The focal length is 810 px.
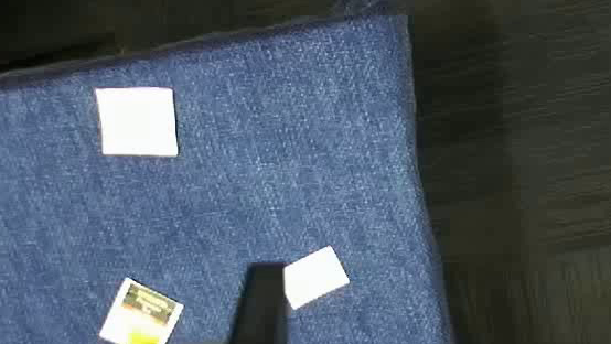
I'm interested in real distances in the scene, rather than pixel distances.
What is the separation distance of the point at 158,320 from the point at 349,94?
10.79 inches

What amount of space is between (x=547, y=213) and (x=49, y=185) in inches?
41.32

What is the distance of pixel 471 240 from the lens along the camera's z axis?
1.54 m

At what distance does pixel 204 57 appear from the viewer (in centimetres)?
68.8

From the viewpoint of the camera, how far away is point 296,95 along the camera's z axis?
68.8cm

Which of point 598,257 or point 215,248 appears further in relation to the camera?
point 598,257

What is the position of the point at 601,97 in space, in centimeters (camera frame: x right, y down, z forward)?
(54.1, -13.6, 145.5)

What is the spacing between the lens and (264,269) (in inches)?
5.99

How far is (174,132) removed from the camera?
0.70 metres

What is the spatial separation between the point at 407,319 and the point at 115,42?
1.00 metres

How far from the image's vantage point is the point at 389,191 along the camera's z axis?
27.77 inches

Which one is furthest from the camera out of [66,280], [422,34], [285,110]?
[422,34]

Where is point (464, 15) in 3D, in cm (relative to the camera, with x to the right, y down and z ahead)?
(28.6, -27.9, 144.7)

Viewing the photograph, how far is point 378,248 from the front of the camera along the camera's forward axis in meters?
0.72

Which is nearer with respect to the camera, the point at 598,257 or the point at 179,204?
the point at 179,204

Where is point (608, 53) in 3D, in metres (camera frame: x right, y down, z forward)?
(0.544, -0.213, 1.434)

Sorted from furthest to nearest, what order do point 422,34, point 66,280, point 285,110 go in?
1. point 422,34
2. point 66,280
3. point 285,110

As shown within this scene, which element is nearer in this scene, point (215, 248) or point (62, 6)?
point (215, 248)

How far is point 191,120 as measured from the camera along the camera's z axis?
2.301ft

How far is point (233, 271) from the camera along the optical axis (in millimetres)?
733

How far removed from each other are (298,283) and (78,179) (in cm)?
21.4

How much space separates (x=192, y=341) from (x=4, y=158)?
232 millimetres

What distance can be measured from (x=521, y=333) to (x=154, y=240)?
3.450 feet
